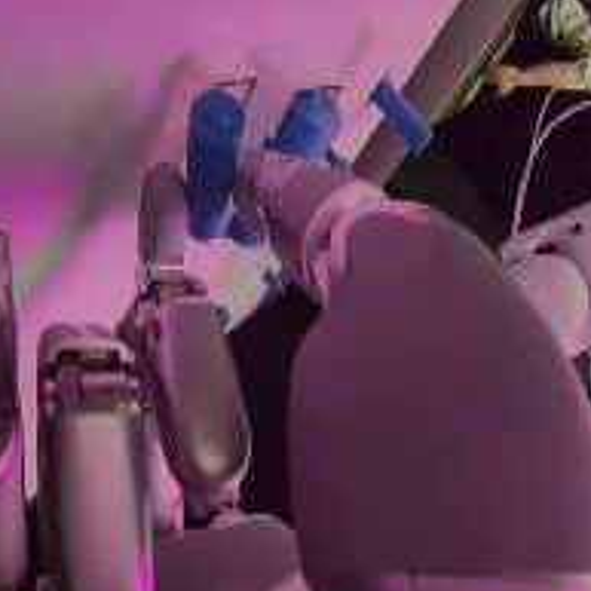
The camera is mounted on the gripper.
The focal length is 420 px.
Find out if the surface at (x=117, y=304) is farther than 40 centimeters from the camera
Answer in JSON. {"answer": false}
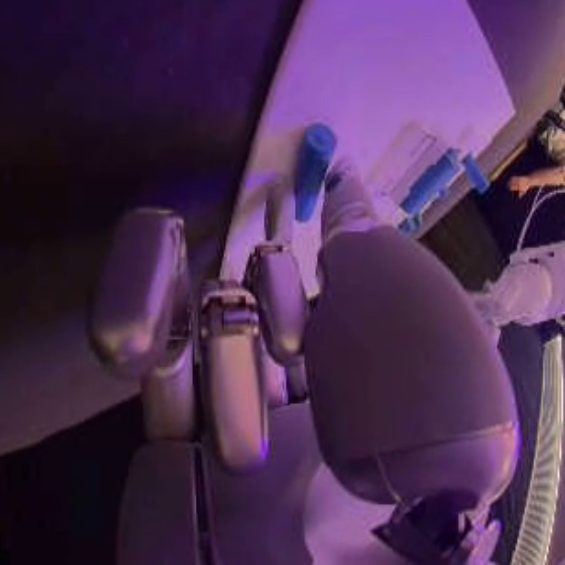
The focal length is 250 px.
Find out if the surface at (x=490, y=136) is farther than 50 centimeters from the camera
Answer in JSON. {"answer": false}
